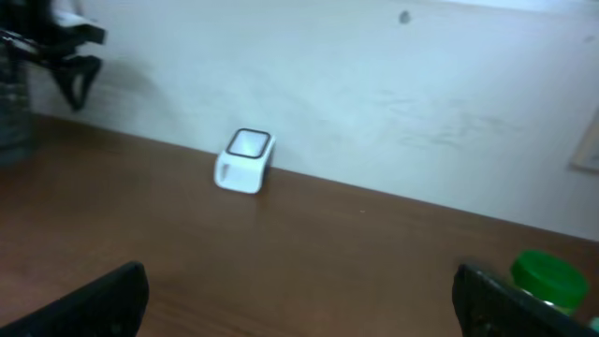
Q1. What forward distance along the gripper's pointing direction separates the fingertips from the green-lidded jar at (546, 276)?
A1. Roughly 188 millimetres

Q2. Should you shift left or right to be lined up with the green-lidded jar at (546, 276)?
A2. Right

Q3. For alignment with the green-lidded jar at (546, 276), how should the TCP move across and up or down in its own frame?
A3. 280 millimetres to the right, 181 millimetres down

